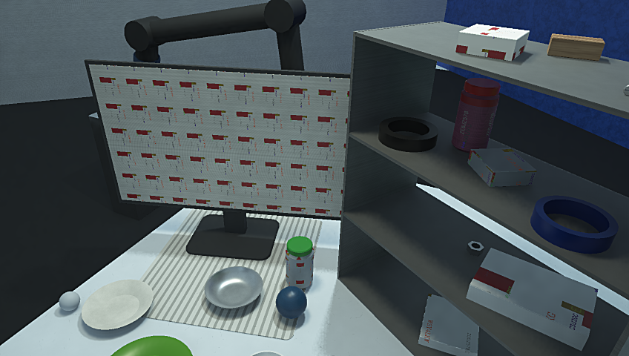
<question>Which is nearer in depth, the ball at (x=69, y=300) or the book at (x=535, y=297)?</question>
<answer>The book.</answer>
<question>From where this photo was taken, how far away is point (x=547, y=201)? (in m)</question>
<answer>0.575 m.</answer>
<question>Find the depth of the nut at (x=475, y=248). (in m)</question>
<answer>0.794 m.</answer>
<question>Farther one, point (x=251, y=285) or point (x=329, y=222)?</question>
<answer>Point (x=329, y=222).</answer>
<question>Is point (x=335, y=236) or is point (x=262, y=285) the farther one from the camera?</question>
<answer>Point (x=335, y=236).</answer>
